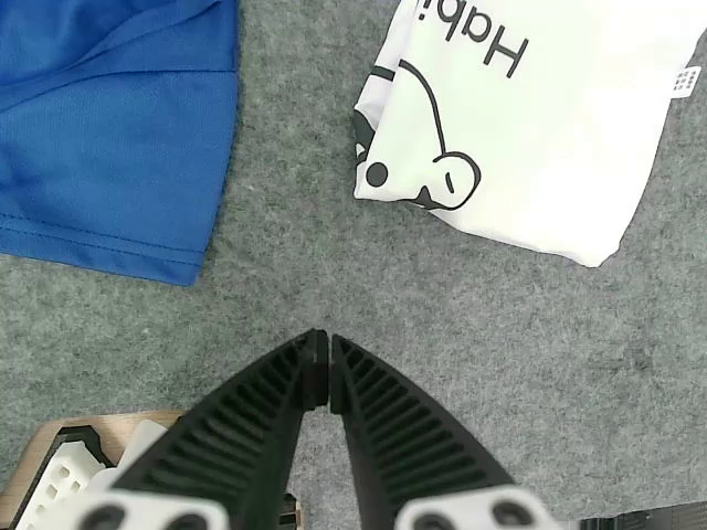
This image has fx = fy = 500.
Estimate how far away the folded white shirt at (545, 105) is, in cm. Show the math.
Physical size ~ 14.1 cm
Edge pixels: (377, 59), (659, 137)
Size in pixels = sqrt((659 - 377)**2 + (137 - 59)**2) = 293 px
Distance from the camera = focal length * physical size / size in pixels = 500 * 14.1 / 293 = 24.1 cm
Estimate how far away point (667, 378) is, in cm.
30.8
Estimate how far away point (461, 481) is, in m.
0.083
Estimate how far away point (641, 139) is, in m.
0.240
